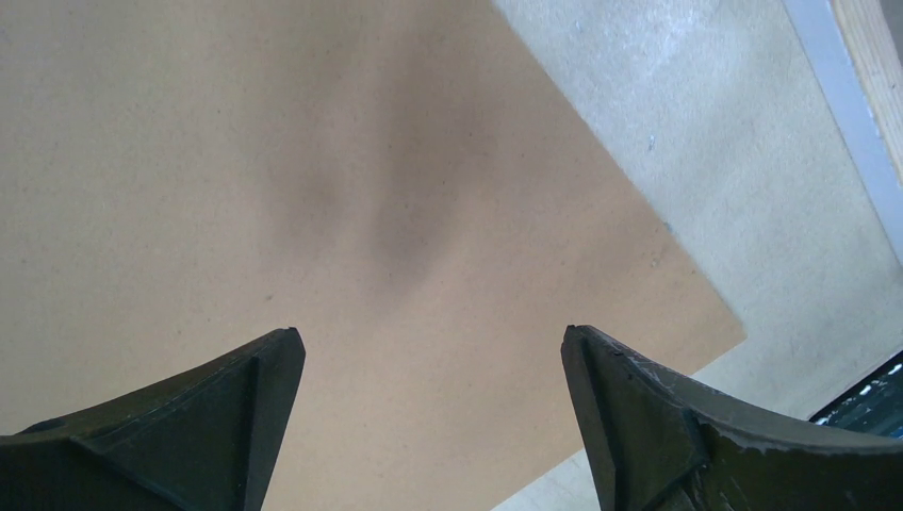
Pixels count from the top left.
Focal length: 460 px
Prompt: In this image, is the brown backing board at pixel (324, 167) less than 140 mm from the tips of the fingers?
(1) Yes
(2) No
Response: (1)

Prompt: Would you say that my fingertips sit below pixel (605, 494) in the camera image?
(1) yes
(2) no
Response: (2)

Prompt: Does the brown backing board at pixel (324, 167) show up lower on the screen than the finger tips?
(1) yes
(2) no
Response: (2)

